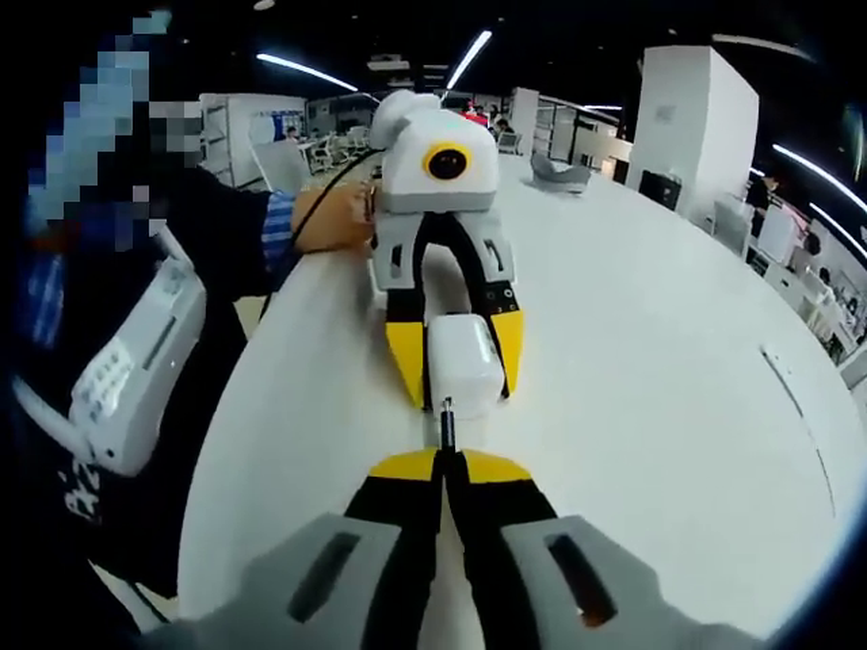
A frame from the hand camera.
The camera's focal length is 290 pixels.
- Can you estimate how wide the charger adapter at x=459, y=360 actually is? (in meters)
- 0.035 m
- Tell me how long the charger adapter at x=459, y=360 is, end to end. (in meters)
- 0.058 m
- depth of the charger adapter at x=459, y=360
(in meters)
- 0.141 m
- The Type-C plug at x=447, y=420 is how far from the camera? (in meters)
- 0.129 m
